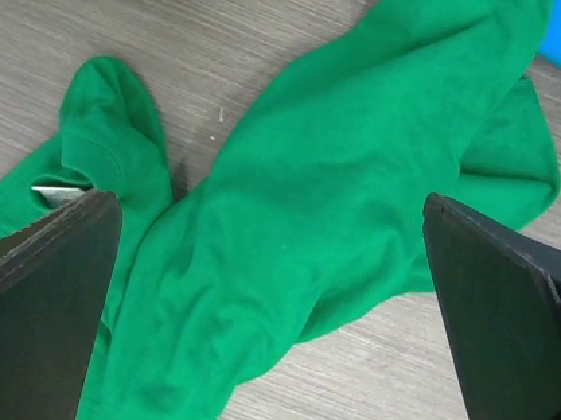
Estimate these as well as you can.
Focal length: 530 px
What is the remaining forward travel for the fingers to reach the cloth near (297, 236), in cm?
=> Estimated 7.9 cm.
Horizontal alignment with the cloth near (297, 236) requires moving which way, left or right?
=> Right for the cloth near (297, 236).
